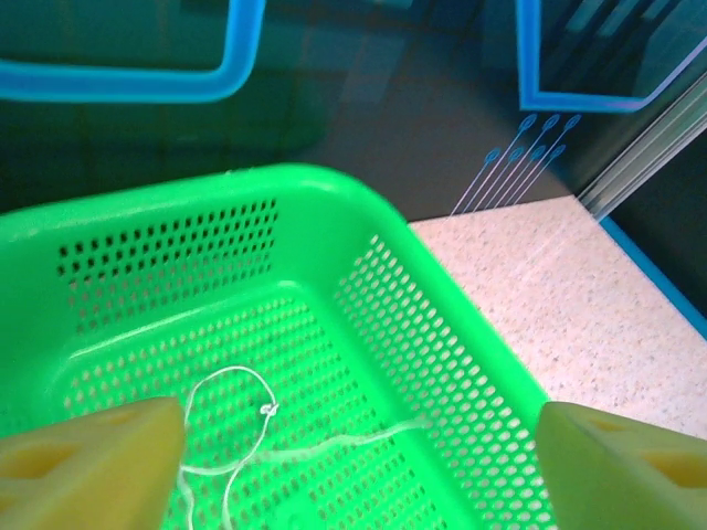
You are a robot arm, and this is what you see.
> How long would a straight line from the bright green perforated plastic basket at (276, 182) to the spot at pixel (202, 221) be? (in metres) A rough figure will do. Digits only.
0.05
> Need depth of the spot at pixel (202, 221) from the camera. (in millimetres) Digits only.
263
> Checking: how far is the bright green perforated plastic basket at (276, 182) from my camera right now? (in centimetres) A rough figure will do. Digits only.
28
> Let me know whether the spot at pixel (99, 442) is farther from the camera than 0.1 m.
No.
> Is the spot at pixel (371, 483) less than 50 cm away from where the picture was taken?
Yes.
